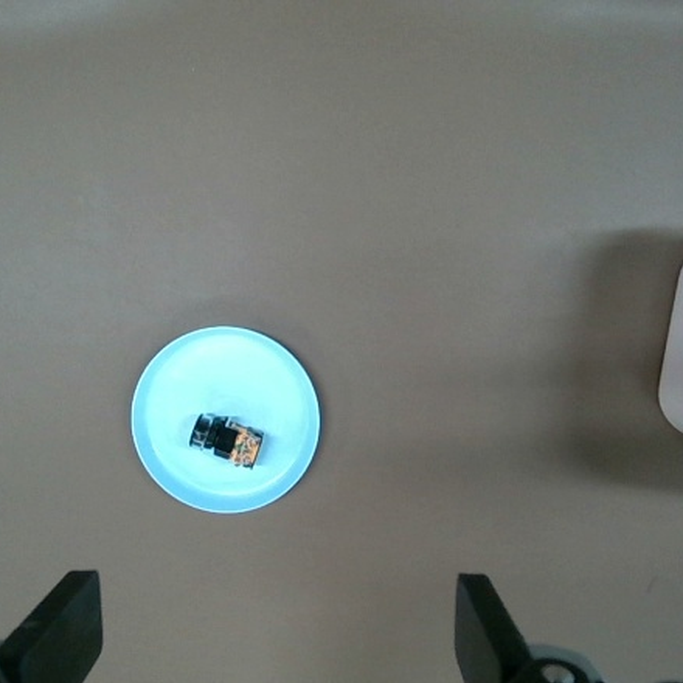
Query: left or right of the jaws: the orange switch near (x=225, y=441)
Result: The answer is left.
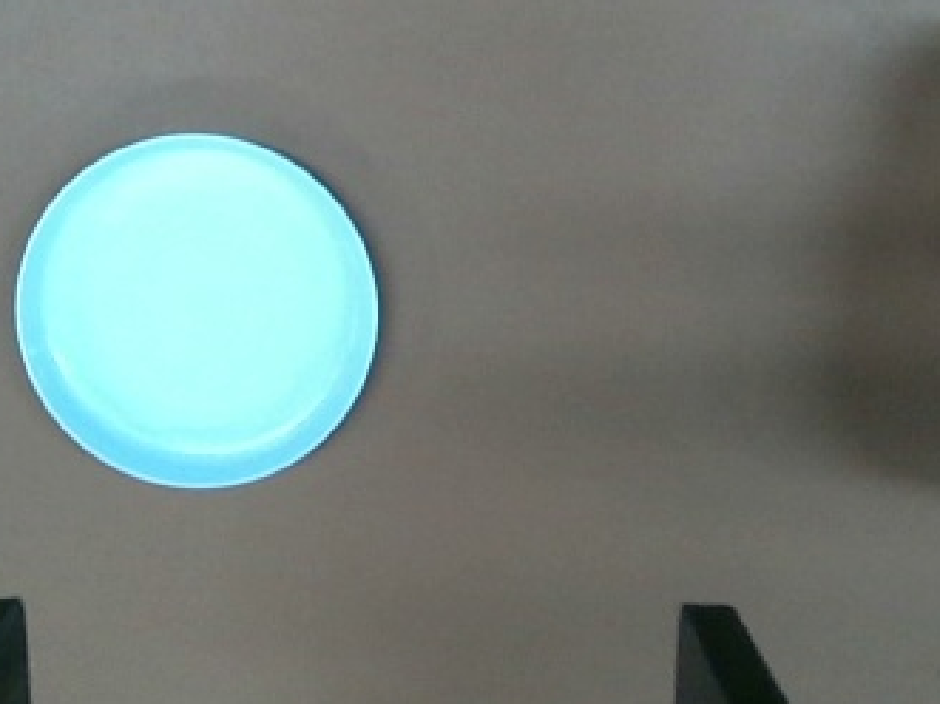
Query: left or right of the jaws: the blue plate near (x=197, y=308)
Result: The answer is left.
